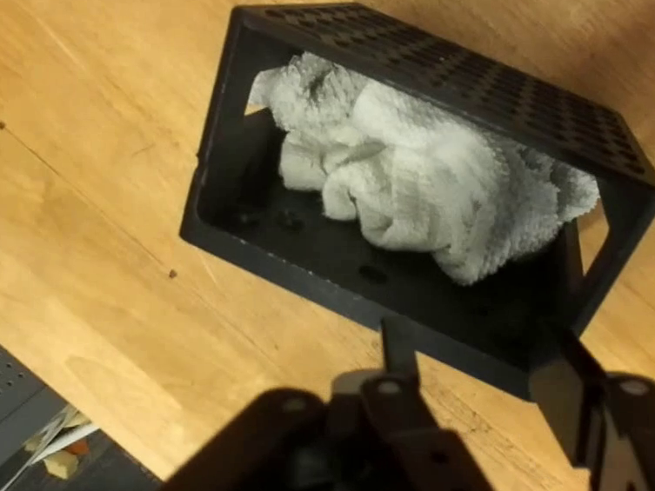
From where the picture was taken, the spot at pixel 158,381 is about 0.436m away.
Of the spot at pixel 629,118 and the spot at pixel 318,113, the camera is closer to the spot at pixel 318,113.
The depth of the spot at pixel 578,188 is 0.251m.
Relative to the camera, the spot at pixel 614,107 sits at a depth of 0.288m.
The estimated distance from the spot at pixel 577,39 to the spot at pixel 578,188 is 0.077m.
As for the spot at pixel 584,421 and the spot at pixel 577,39, the farther away is the spot at pixel 577,39.
A string stretched from the spot at pixel 584,421 to the spot at pixel 614,107 would measure 0.201m.
